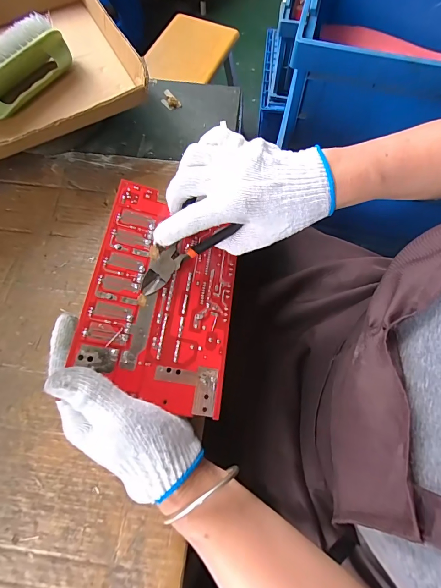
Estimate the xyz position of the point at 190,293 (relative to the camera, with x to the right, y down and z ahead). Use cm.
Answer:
(-2.8, -0.4, 31.9)

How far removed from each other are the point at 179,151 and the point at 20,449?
36.0 cm

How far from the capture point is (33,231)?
388 mm

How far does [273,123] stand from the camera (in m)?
1.054

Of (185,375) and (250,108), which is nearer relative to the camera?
(185,375)

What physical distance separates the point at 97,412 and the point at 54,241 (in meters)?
0.221

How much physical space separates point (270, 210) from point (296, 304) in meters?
0.245

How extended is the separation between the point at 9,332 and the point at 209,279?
21.1 cm

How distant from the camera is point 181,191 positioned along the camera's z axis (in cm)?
28.0

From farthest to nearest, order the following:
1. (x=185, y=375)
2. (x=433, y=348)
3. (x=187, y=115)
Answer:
1. (x=187, y=115)
2. (x=185, y=375)
3. (x=433, y=348)

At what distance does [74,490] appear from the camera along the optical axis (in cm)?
31.5

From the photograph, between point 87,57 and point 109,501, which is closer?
point 109,501

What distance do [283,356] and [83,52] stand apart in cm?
45.6

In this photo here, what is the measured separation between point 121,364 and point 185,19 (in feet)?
3.597

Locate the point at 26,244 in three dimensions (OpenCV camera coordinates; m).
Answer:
(-0.219, -0.060, 0.383)

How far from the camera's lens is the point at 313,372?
439mm

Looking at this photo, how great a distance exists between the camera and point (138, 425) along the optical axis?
253 mm

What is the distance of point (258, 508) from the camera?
0.288m

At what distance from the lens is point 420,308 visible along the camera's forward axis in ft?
0.708

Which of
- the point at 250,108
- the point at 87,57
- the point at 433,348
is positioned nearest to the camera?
the point at 433,348

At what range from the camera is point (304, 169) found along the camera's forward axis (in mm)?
267

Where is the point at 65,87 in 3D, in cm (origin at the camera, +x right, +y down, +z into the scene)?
(-17.9, -24.0, 36.4)

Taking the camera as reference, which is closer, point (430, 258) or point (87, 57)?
point (430, 258)
